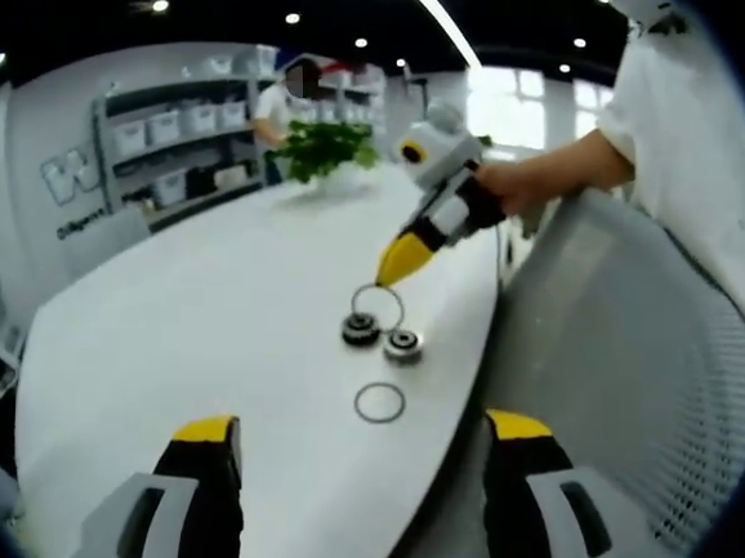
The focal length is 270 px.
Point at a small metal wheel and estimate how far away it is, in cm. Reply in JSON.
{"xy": [361, 331], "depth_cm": 28.7}
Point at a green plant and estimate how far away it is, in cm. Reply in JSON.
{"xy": [317, 147], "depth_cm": 80.3}
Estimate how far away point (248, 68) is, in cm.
177.5
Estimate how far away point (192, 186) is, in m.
1.99
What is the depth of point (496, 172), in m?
0.23
